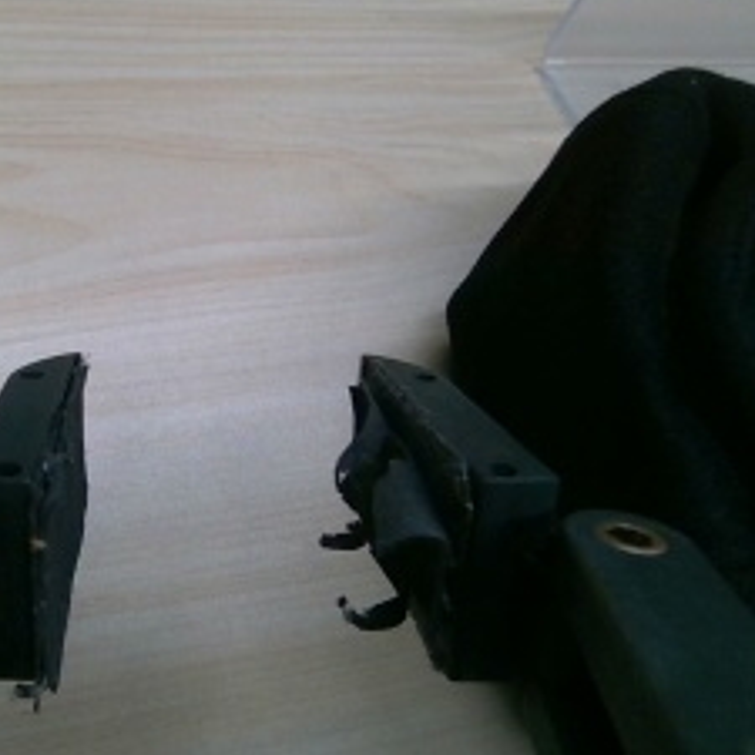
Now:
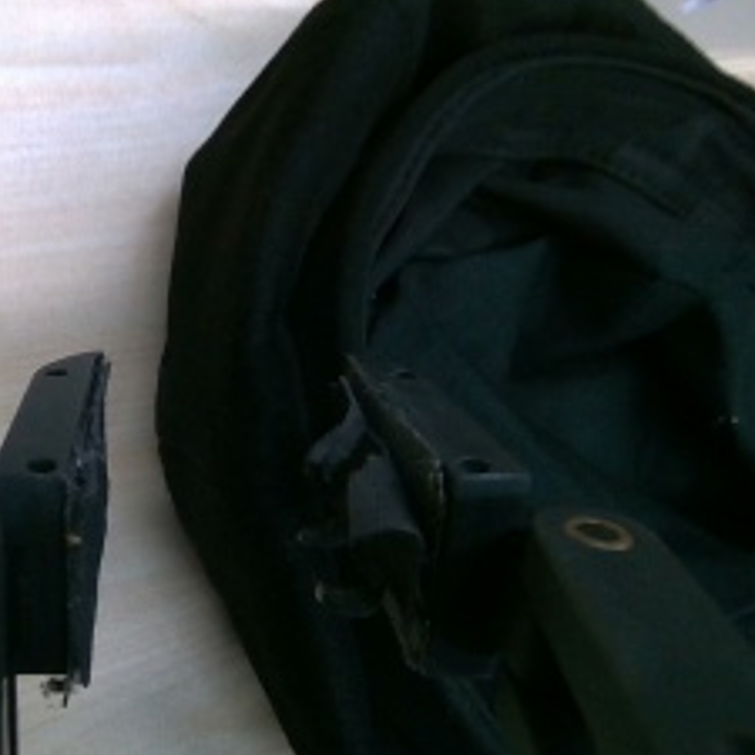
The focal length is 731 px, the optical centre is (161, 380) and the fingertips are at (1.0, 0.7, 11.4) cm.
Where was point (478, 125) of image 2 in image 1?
out of view
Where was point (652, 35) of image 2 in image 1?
out of view
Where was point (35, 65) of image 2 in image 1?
[272, 239]
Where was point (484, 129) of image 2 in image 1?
out of view
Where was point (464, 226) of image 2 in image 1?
out of view
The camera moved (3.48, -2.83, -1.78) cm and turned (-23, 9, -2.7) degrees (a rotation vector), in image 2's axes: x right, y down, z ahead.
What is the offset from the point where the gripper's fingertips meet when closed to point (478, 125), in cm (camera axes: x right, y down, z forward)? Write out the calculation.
In image 1: out of view, so can't triangulate
Depth by eye ≈ 16.4 cm
Right of the camera = (x - centre x) * depth / focal length = (478 - 161) * 16.4 / 731 = 7.1 cm
Down from the camera = (y - centre y) * depth / focal length = (125 - 380) * 16.4 / 731 = -5.7 cm
From the fingertips = (right, down, depth) - fingertips = (7.1, -5.7, 16.4) - (1.0, 0.7, 11.4) = (6.1, -6.4, 5.0) cm
Between the fingers? no
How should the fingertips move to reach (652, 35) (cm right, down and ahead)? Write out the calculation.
In image 1: out of view, so can't triangulate
Depth by eye ≈ 17.4 cm
Right of the camera = (x - centre x) * depth / focal length = (652 - 161) * 17.4 / 731 = 11.7 cm
Down from the camera = (y - centre y) * depth / focal length = (35 - 380) * 17.4 / 731 = -8.2 cm
From the fingertips = (right, down, depth) - fingertips = (11.7, -8.2, 17.4) - (1.0, 0.7, 11.4) = (10.7, -8.9, 6.0) cm
Between the fingers? no
